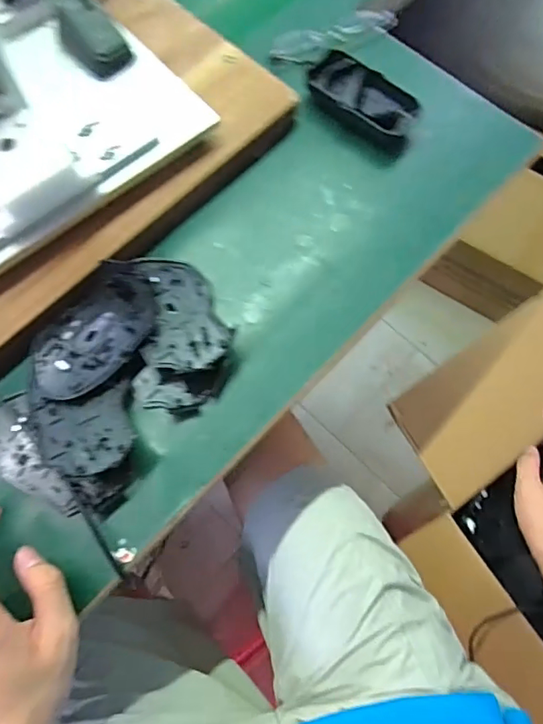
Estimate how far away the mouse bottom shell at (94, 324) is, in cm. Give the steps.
Opposite edges: (148, 280), (40, 396)
Actual size ≈ 12.2 cm
Size in pixels = sqrt((148 - 40)^2 + (396 - 280)^2) = 158 px
Focal length ≈ 500 px
Depth = focal length * actual size / size in pixels = 500 * 12.2 / 158 = 38.6 cm
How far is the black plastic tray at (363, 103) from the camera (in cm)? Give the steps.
Opposite edges: (307, 72), (408, 139)
Actual size ≈ 11.5 cm
Size in pixels = sqrt((408 - 307)^2 + (139 - 72)^2) = 121 px
Depth = focal length * actual size / size in pixels = 500 * 11.5 / 121 = 47.5 cm
